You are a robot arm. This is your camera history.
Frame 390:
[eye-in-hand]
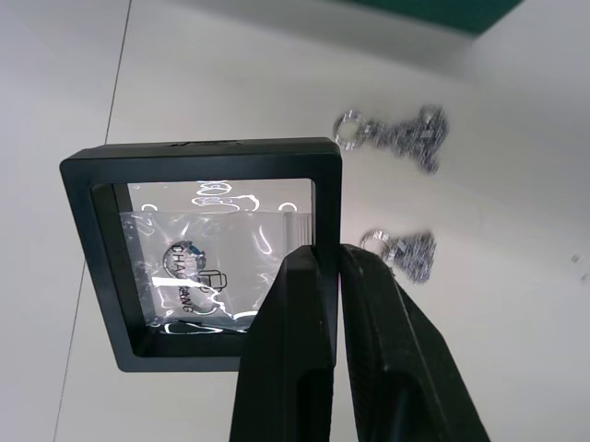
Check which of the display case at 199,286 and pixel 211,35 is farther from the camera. It would be pixel 211,35.
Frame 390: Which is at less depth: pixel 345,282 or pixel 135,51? The closer one is pixel 345,282.
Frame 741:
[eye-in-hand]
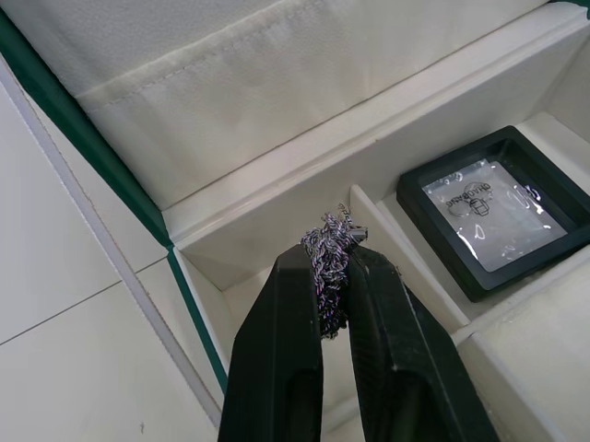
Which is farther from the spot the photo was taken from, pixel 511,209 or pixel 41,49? Pixel 511,209 is further away.
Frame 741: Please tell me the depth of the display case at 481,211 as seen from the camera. It's about 18.1 cm away.
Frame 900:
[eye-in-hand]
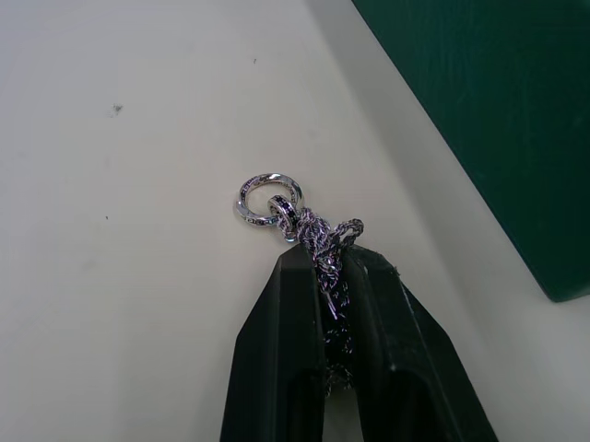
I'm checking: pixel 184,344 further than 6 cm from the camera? yes
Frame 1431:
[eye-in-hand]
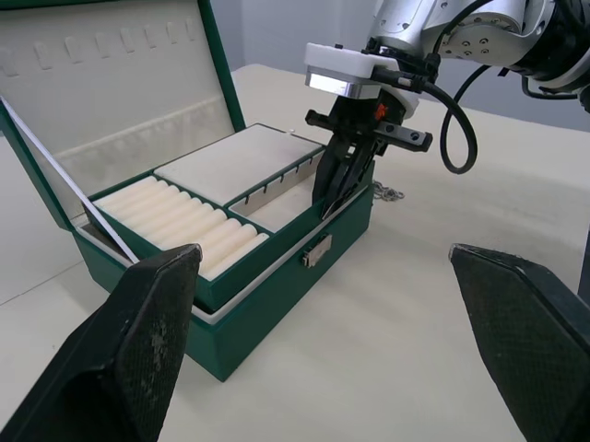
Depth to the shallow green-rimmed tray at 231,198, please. About 29.6 cm from the camera.
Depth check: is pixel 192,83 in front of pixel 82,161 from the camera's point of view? no
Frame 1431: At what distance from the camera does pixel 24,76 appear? Depth: 26.7 cm.
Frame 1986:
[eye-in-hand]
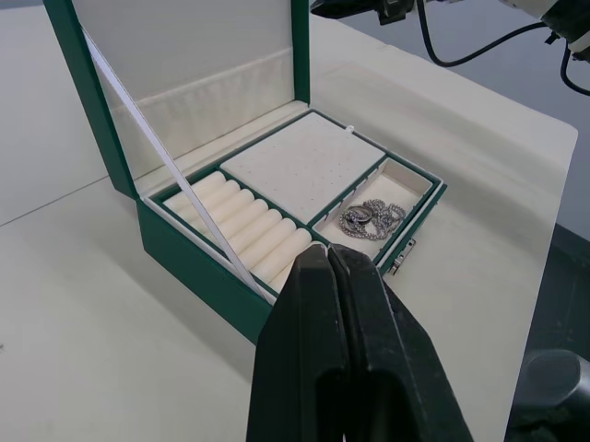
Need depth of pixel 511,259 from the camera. The camera is 38.3 cm from pixel 511,259.
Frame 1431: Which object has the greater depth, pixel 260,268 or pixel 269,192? My answer is pixel 269,192.
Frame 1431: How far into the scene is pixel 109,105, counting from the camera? Maybe 31.8 cm.
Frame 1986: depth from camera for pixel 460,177 It's 46.5 cm away.
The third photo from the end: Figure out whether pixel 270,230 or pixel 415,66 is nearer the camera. Pixel 270,230, by the look of it.
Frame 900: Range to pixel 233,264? Looks like 10.6 cm.
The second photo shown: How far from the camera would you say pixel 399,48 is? 15.3 cm from the camera.
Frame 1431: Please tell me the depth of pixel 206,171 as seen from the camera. Roughly 33.3 cm.
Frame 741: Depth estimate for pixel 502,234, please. I'd estimate 17.7 cm.
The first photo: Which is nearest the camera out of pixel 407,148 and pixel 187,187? That would be pixel 187,187.
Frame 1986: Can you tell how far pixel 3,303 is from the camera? 25.1 cm.
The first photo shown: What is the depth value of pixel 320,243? About 10.1 cm.
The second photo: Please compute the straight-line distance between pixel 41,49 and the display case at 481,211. Just about 18.9 cm.
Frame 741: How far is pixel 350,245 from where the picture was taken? Estimated at 9.3 cm.
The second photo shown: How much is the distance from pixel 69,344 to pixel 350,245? approx 18.3 cm
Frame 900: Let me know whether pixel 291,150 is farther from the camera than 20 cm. no
